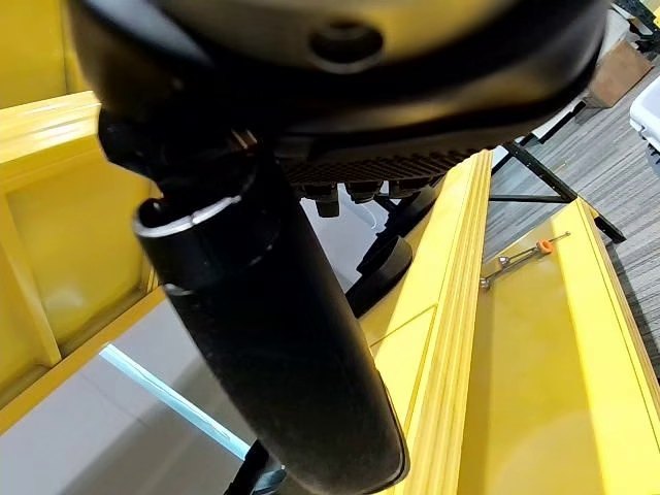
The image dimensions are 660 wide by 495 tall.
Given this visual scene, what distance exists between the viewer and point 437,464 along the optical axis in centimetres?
24.2

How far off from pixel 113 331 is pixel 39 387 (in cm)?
12.0

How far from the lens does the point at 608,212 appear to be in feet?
3.11

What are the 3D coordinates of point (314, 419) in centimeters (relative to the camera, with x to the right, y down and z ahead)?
(-0.3, 3.5, 6.8)

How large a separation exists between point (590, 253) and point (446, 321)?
0.56 metres

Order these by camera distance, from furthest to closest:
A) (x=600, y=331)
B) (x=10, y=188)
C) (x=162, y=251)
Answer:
(x=600, y=331) > (x=10, y=188) > (x=162, y=251)

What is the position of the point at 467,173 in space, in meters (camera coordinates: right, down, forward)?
(0.302, -0.183, 0.680)

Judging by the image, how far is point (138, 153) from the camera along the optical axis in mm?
55

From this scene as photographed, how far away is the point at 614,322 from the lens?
530 millimetres

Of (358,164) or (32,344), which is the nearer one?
(358,164)

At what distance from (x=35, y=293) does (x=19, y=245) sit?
3.73 inches

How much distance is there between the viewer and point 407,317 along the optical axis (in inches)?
15.85

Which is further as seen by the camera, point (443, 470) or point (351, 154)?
point (443, 470)

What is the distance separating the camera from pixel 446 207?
0.63 meters

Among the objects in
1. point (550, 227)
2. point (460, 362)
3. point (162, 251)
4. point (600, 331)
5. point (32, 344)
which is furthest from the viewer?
point (550, 227)

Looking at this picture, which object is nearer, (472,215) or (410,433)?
(410,433)

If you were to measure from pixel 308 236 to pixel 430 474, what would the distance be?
25.5 centimetres

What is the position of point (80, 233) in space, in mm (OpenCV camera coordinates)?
(-275, -26, 344)

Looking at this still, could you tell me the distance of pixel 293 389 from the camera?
6.3cm

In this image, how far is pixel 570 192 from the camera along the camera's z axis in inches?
35.07

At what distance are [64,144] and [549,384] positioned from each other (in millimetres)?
738

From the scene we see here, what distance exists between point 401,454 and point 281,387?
0.05 metres

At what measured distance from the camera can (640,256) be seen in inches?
30.14
